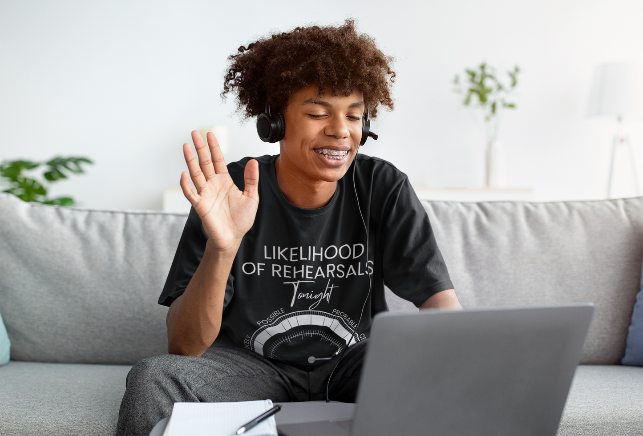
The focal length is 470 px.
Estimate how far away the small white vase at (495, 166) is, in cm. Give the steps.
Opposite edges: (495, 139), (495, 188)
True span ≈ 31.1 cm
Span in pixels = 188 − 139 = 49 px
Distance = focal length × true span ÷ span in pixels = 470 × 31.1 ÷ 49 = 298.3 cm
